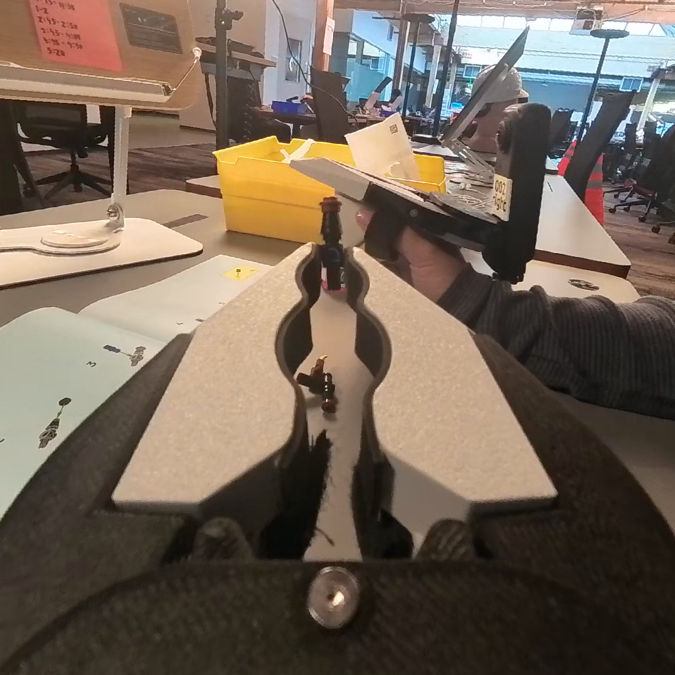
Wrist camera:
**Give me the depth of the point at (x=19, y=389). Use a full sentence.**
Looking through the camera, the point at (x=19, y=389) is about 247 mm away.

**Out of the point at (x=16, y=665) and the point at (x=137, y=278), which is closer in? Use a full sentence.**
Checking the point at (x=16, y=665) against the point at (x=137, y=278), the one with less depth is the point at (x=16, y=665).

**How far off is the point at (x=4, y=263) from whoever took this picture? Use a full sentence.**
The image puts the point at (x=4, y=263) at a depth of 404 mm.

**Compare the depth of the point at (x=659, y=392) and the point at (x=465, y=588). Which is farther? Use a full sentence.**
Between the point at (x=659, y=392) and the point at (x=465, y=588), the object deeper in the scene is the point at (x=659, y=392).

